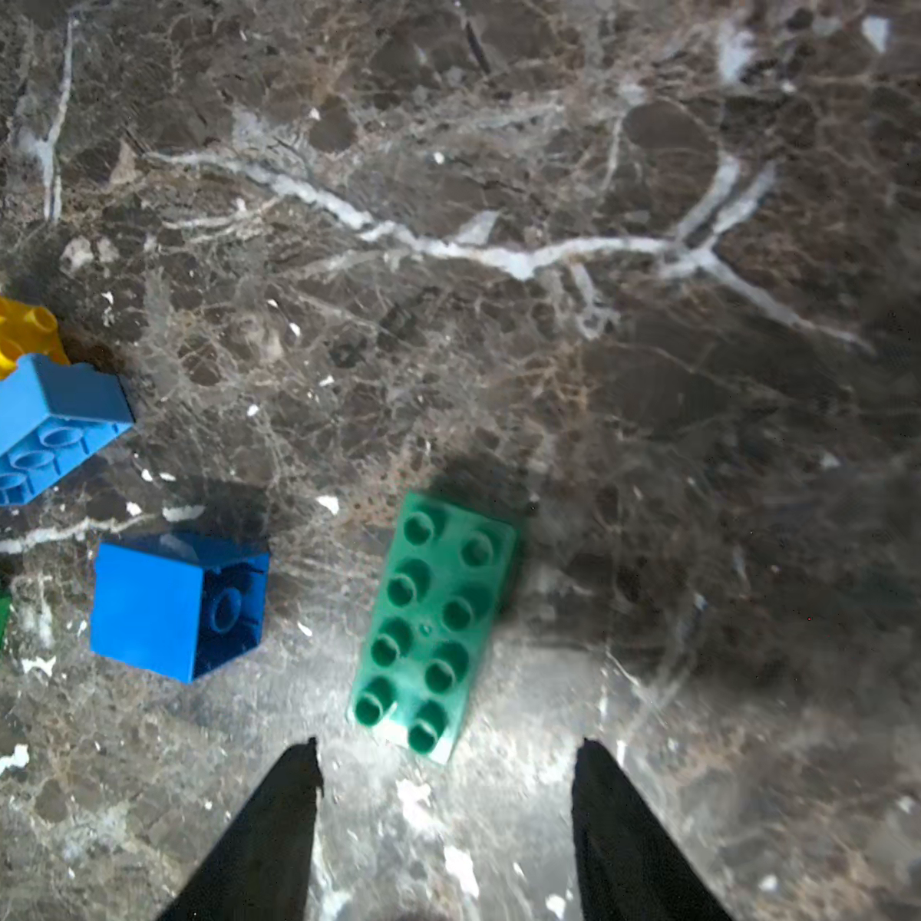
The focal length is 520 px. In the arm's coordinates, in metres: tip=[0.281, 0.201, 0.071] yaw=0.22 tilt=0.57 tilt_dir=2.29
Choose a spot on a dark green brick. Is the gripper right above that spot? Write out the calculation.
Dark green brick: pixel (433, 621)
Spot straight below the gripper: (500, 663)
Gap right in the image ~ -0.014 m
Gap up in the image ~ 0.014 m
Image right, in the arm's axes = (cos(yaw), sin(yaw)) = (cos(0.22), sin(0.22)) = (0.976, 0.218)
Image up, in the arm's axes = (-sin(yaw), cos(yaw)) = (-0.218, 0.976)
Move = gap right * image right + gap up * image up = -0.014 * (0.976, 0.218) + 0.014 * (-0.218, 0.976) = (-0.017, 0.011) m
Target = tip + move = (0.281, 0.201) + (-0.017, 0.011) = (0.264, 0.212) m
Length of the move = sqrt((-0.017)**2 + 0.011**2) = 0.02025 m
Lined up (within 0.02 m)? 0.02025 >= 0.02, so no
